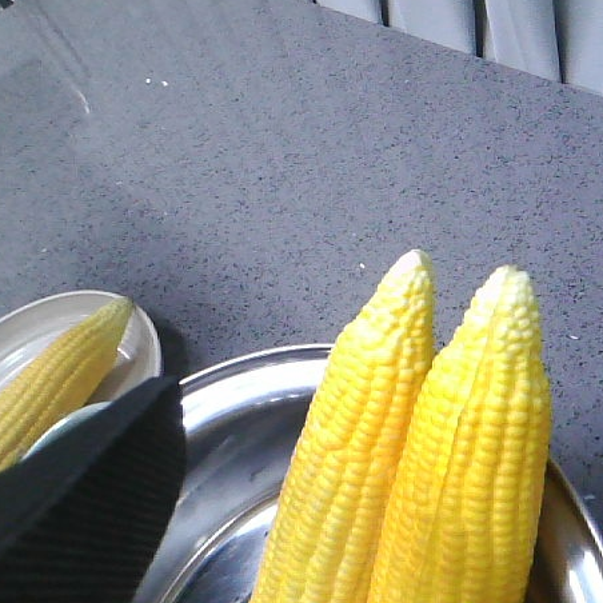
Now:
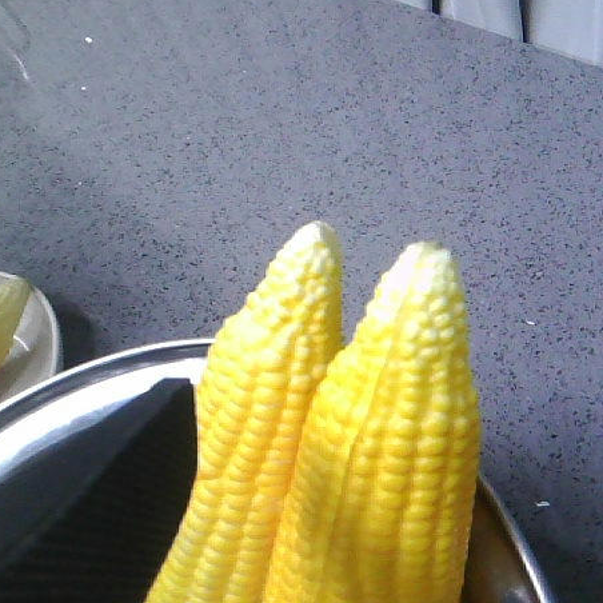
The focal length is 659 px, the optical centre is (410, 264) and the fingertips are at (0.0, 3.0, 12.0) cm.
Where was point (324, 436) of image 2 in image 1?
[436, 410]
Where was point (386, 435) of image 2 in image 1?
[483, 409]
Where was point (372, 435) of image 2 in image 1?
[474, 409]
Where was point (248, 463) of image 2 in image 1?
[367, 437]
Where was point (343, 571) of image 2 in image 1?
[451, 515]
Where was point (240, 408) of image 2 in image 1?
[362, 394]
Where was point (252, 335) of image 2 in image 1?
[369, 337]
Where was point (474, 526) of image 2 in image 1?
[545, 487]
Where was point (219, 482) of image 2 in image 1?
[344, 452]
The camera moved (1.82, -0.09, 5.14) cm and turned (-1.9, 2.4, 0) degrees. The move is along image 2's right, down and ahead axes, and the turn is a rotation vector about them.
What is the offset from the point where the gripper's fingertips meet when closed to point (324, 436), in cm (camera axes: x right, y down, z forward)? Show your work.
Match in image 1: (436, 410)
Lens distortion: small
Without the rotation = (436, 410) rotated by (1.9, -2.4, 0) degrees = (408, 387)
Disparity in x = 408 - 324 = 84 px
Pixels from centre = 408 - 410 = -2 px
Depth = (focal length * move right - pixels from centre * move ahead) / disparity = (659 * 1.82 - (-2) * 5.14) / 84 = (1199.38 - (-10.28)) / 84 = 1209.66 / 84 = 14.4 cm
Right of the camera = (x - centre x) * depth / focal length = (324 - 410) * 14.4 / 659 = -1.9 cm
Down from the camera = (y - centre y) * depth / focal length = (436 - 264) * 14.4 / 659 = 3.8 cm
Offset = (right, down, depth) - fingertips = (-1.9, 3.8, 14.4) - (0.0, 3.0, 12.0) = (-1.9, 0.8, 2.4) cm
Between the fingers? no
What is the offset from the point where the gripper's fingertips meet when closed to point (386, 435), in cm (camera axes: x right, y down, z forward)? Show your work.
Match in image 1: (483, 409)
Lens distortion: small
Without the rotation = (483, 409) rotated by (1.9, -2.4, 0) degrees = (455, 386)
Disparity in x = 455 - 386 = 69 px
Pixels from centre = 455 - 410 = 45 px
Depth = (focal length * move right - pixels from centre * move ahead) / disparity = (659 * 1.82 - 45 * 5.14) / 69 = (1199.38 - 231.3) / 69 = 968.08 / 69 = 14.0 cm
Right of the camera = (x - centre x) * depth / focal length = (386 - 410) * 14.0 / 659 = -0.5 cm
Down from the camera = (y - centre y) * depth / focal length = (435 - 264) * 14.0 / 659 = 3.6 cm
Offset = (right, down, depth) - fingertips = (-0.5, 3.6, 14.0) - (0.0, 3.0, 12.0) = (-0.5, 0.6, 2.0) cm
Between the fingers? no
